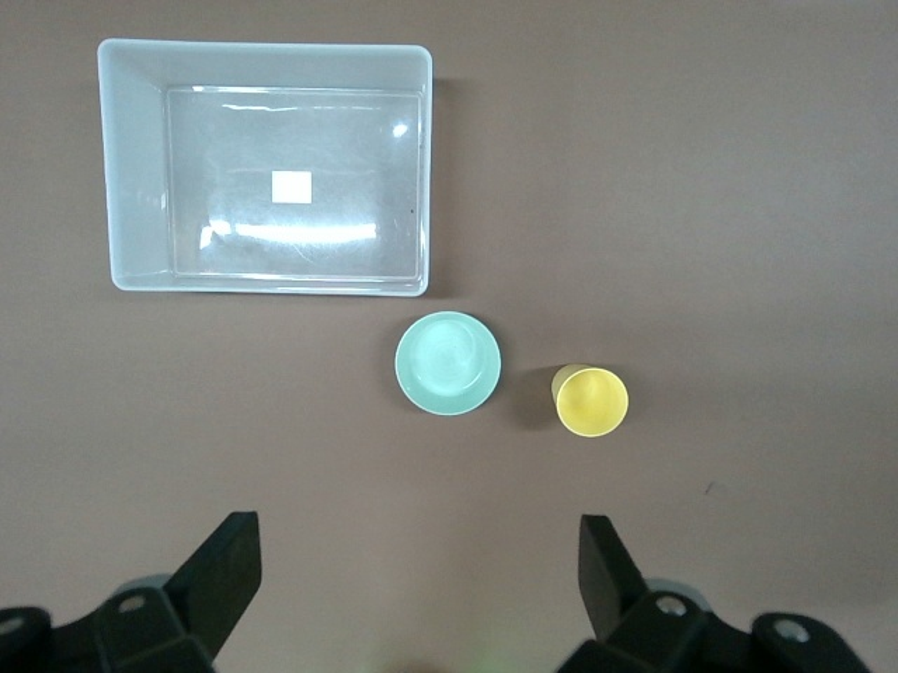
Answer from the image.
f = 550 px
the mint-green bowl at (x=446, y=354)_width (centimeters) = 12.2
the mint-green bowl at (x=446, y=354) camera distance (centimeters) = 65.9
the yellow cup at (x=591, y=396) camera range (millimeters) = 626
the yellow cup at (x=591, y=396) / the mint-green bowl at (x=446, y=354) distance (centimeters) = 17.7
